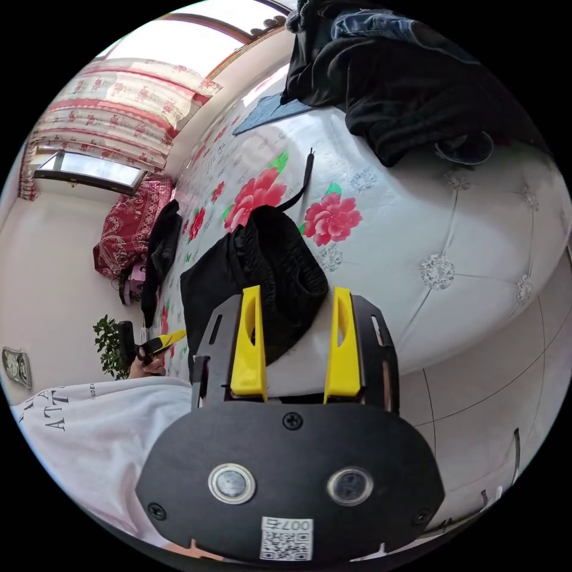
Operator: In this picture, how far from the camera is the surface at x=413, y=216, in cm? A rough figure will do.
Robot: 16 centimetres
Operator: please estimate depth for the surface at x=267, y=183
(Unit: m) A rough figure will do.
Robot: 0.35 metres
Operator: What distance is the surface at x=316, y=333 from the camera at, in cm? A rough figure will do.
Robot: 22 centimetres
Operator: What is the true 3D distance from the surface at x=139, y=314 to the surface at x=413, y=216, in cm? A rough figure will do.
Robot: 216 centimetres
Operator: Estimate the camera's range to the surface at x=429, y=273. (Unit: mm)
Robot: 144 millimetres
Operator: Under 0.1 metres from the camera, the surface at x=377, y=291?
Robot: no
